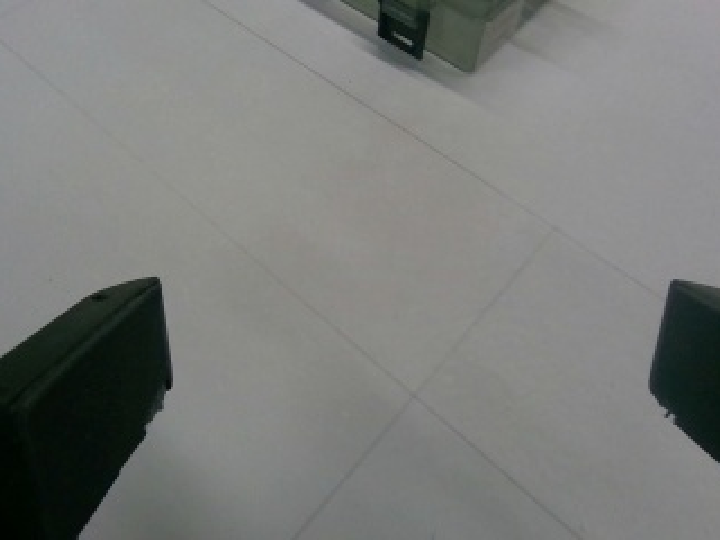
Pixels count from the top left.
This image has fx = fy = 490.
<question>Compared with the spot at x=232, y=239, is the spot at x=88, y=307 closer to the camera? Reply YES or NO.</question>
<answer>YES.</answer>
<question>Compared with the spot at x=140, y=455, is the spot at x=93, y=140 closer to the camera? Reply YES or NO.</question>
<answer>NO.</answer>
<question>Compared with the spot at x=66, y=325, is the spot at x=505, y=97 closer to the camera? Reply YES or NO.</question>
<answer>NO.</answer>
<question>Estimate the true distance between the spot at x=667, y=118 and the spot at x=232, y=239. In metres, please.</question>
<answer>0.208</answer>
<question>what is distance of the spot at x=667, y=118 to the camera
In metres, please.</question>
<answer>0.228</answer>
